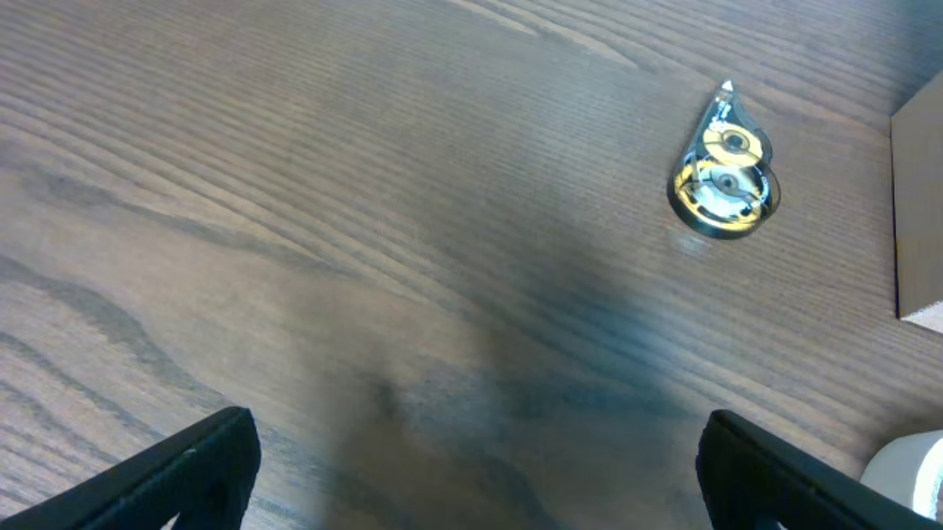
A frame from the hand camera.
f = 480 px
Suppose you drive the end effector forward by 2 cm. Would you still come up short of the white tape roll seen at x=905, y=468?
Answer:
Yes.
Operator check: the white tape roll seen at x=905, y=468 left or right of TCP?
Answer:
Right.
tell me up or down in the wrist image to point at the white tape roll seen at x=905, y=468
Answer:
Down.
